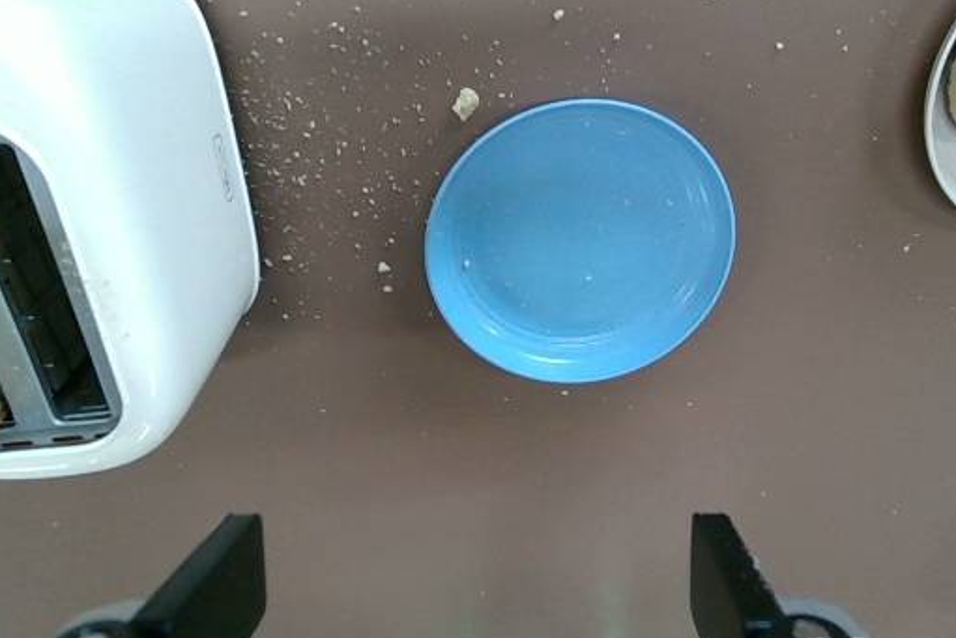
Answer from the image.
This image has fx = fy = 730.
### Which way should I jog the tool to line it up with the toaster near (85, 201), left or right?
left

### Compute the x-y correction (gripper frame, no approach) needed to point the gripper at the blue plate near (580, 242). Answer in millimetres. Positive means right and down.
[46, -43]

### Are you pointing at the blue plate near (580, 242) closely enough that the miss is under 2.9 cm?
No.

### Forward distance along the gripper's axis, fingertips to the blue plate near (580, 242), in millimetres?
319

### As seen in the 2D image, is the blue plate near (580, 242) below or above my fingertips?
Above.

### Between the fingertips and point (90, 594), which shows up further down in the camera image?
Point (90, 594).

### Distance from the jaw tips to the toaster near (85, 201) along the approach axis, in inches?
4.8

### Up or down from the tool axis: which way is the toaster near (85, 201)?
up

